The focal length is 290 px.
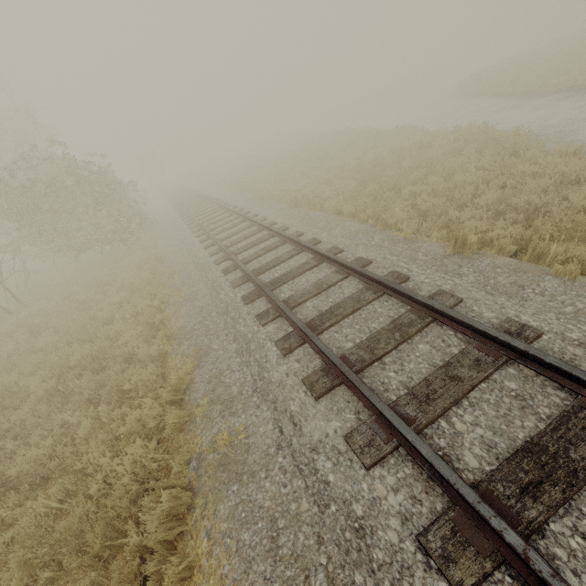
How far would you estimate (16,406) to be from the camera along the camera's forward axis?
6695mm

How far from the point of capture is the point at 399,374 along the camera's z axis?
3.51 meters

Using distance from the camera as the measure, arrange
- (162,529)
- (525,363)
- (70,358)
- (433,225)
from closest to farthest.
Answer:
(525,363)
(162,529)
(433,225)
(70,358)

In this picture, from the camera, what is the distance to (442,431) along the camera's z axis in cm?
283

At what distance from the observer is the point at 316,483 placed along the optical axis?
2.91 m

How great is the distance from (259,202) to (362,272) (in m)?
10.1

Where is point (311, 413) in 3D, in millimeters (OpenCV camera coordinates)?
(222, 1422, 3461)

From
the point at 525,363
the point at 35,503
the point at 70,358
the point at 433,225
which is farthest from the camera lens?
the point at 70,358

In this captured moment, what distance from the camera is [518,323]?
11.3 feet

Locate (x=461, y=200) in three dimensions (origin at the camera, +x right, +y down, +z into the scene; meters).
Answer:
(4.35, -2.38, 7.59)

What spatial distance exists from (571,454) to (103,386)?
6.68 m

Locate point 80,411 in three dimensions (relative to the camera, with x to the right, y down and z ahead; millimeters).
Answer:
(-4317, 2404, 5941)

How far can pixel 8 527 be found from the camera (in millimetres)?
4402

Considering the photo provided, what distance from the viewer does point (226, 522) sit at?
2982 mm

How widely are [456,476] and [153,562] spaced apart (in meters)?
3.30

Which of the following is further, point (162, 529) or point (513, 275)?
point (513, 275)

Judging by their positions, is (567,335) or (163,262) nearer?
(567,335)

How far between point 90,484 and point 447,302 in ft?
18.8

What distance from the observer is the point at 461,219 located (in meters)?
6.57

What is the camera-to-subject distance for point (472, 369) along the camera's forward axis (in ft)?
10.4

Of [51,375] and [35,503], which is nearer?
[35,503]

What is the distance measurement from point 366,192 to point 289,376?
7812 mm

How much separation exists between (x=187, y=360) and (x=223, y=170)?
100 feet
